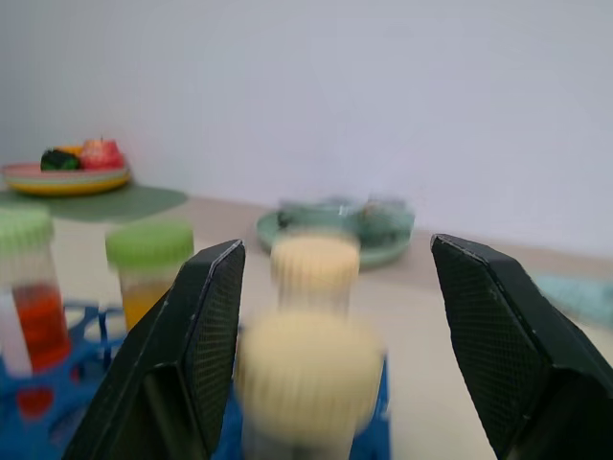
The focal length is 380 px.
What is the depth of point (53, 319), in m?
0.176
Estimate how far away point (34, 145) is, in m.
0.841
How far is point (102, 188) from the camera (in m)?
0.692
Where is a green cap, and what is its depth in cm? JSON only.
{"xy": [163, 243], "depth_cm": 15.0}
